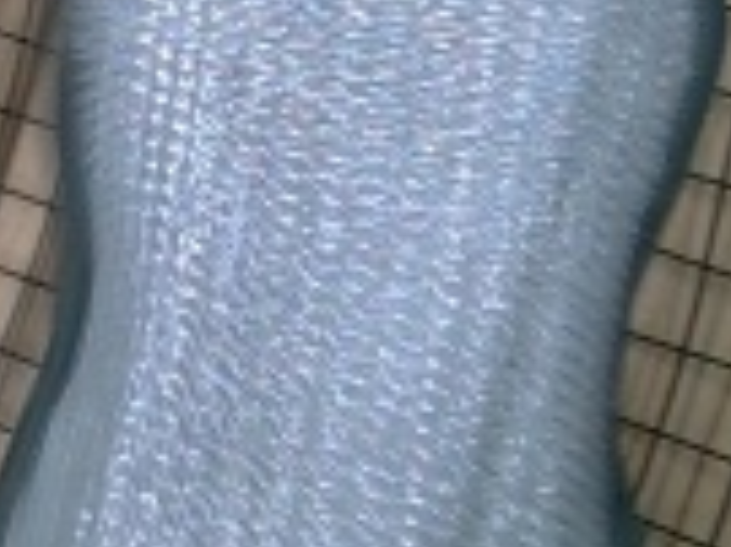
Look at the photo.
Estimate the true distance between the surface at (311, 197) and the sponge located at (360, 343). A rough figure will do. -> Around 2 cm.
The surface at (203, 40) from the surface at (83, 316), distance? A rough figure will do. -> Around 5 cm.
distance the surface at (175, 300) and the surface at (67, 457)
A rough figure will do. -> Around 3 cm.
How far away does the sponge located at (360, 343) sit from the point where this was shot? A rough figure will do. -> Around 17 cm.
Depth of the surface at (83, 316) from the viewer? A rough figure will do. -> Around 18 cm.
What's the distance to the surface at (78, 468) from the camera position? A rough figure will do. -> Around 17 cm.
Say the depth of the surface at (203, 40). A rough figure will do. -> Around 18 cm.
